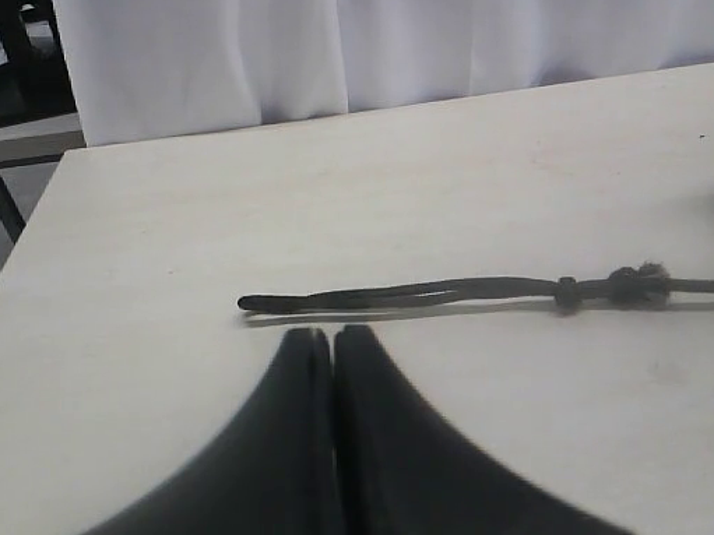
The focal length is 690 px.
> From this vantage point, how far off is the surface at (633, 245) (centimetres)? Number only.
45.9
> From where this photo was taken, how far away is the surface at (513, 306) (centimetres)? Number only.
41.9
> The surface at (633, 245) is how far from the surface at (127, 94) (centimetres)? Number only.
46.1
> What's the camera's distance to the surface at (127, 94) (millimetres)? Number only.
638
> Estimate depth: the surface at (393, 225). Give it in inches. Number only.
19.7
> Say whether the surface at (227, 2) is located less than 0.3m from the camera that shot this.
Nope.
